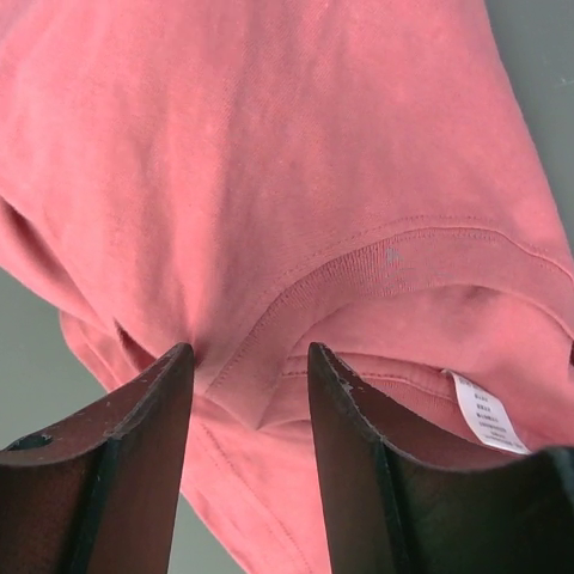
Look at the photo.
Measured left/right from the fingertips, the white neck label sits 3.4 in right.
The approach-axis offset between the TCP and the salmon-red t-shirt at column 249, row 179 is 1.6 in.
